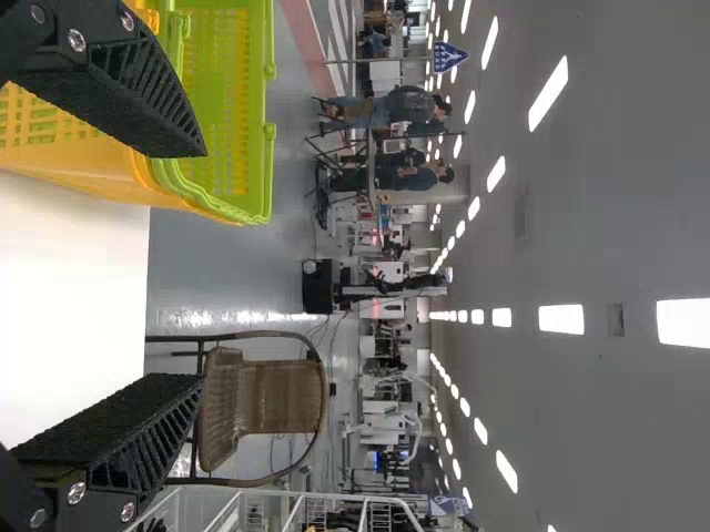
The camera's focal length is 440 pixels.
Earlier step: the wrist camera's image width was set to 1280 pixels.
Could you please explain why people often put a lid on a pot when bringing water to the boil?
A lid keeps the heat in, so the water boils sooner.
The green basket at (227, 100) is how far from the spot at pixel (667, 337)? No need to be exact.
around 3.0m
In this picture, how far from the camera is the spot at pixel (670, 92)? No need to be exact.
around 2.7m
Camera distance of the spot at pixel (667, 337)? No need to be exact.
around 2.6m
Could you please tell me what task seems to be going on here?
The robot seems to be getting ready to handle the colourful plastic baskets on the white surface.
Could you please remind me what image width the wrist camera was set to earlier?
The wrist camera's image width was set to 1280 pixels.
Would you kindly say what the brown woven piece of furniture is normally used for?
Sitting on
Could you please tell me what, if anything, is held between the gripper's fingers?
Nothing is held between the gripper's fingers, which are open.
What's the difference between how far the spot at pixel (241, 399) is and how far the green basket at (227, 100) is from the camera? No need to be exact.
around 1.2m
